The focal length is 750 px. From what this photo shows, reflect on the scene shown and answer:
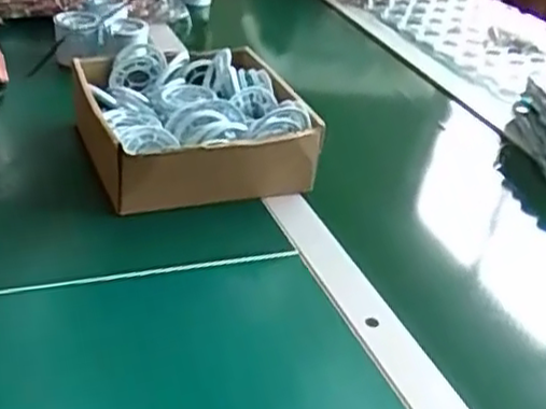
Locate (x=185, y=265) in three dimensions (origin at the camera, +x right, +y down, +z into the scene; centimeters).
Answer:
(-7.2, 5.0, 60.7)

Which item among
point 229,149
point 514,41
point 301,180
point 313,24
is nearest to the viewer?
point 229,149

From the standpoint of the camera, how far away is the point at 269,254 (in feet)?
2.073

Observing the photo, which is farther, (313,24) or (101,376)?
(313,24)

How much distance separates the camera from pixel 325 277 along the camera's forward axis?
0.620 metres

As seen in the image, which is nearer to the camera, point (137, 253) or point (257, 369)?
point (137, 253)

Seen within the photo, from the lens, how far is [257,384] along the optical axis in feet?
2.188

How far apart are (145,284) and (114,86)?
257 millimetres

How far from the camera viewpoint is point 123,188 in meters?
0.635

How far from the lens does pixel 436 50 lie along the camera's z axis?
1234 mm

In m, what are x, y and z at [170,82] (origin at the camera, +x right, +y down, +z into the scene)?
(-0.108, -0.129, 0.785)

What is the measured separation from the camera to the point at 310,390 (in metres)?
0.677

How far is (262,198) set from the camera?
2.334ft

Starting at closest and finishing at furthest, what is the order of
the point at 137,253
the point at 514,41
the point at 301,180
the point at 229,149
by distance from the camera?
the point at 137,253, the point at 229,149, the point at 301,180, the point at 514,41

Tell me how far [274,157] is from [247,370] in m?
0.195

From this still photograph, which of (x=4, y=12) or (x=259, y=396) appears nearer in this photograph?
(x=259, y=396)

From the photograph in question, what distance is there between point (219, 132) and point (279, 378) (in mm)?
230

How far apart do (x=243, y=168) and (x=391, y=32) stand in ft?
2.147

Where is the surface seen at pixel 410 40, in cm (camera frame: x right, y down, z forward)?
(22.1, -26.5, 124.1)

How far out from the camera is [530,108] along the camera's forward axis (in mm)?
940

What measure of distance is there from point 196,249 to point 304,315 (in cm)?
11.5

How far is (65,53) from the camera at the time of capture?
89.7 centimetres

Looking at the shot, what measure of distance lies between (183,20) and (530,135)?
0.565m
